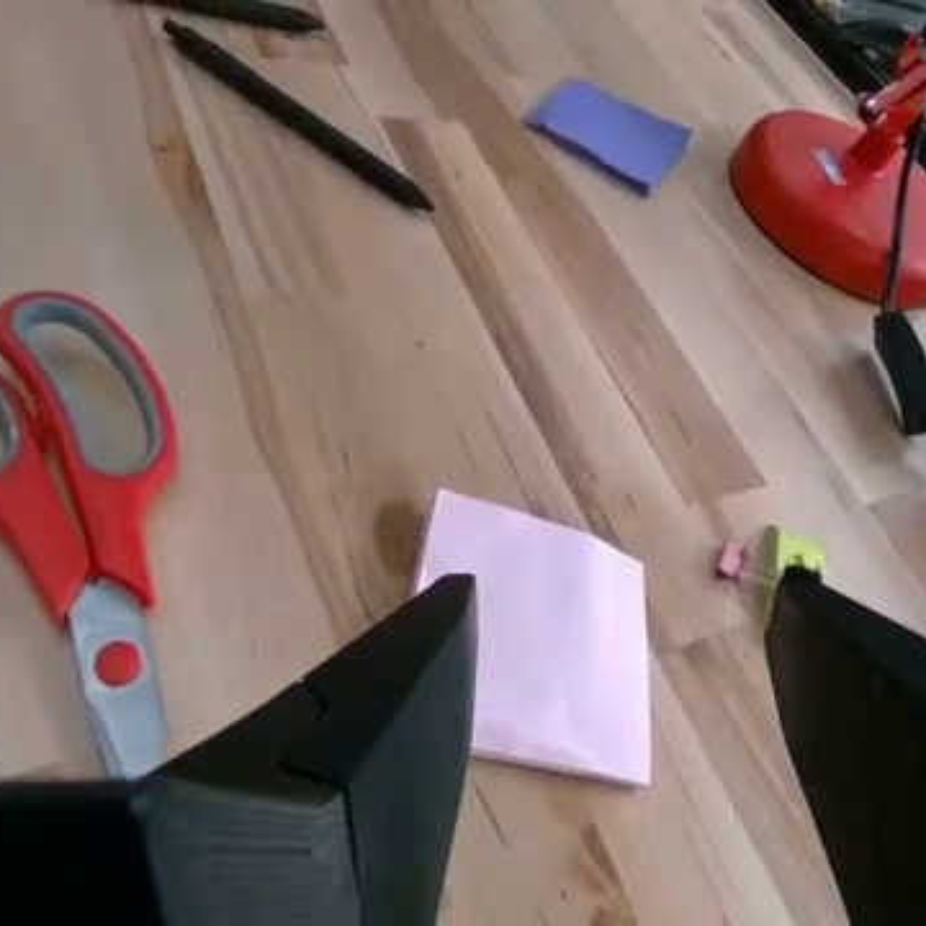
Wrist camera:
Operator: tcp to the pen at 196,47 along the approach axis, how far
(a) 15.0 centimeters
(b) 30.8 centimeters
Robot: (b) 30.8 centimeters
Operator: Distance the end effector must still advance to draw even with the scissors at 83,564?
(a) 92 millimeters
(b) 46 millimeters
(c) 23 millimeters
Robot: (a) 92 millimeters
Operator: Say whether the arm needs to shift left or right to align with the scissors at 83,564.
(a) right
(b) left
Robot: (b) left
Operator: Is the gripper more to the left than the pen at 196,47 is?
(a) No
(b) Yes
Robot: (a) No
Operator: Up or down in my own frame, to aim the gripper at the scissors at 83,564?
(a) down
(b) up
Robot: (a) down
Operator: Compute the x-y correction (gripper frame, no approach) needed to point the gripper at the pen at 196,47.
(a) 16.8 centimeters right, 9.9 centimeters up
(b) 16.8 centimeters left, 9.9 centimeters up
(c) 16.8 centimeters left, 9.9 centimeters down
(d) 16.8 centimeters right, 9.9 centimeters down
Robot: (b) 16.8 centimeters left, 9.9 centimeters up
